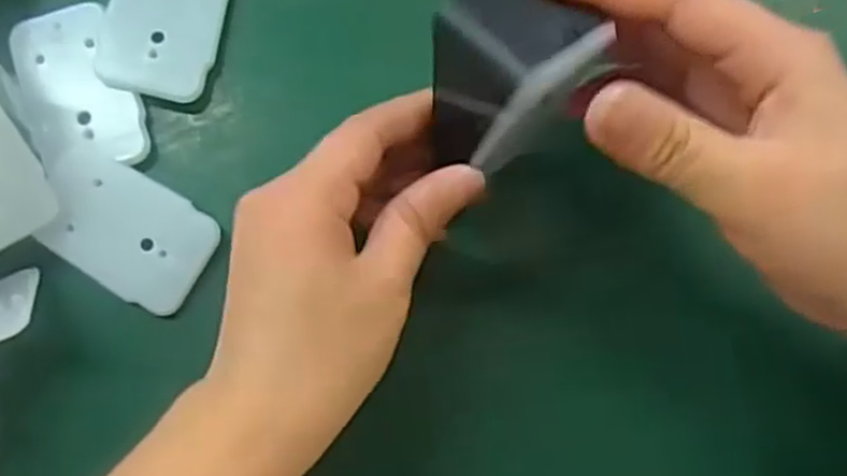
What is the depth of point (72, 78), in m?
0.30
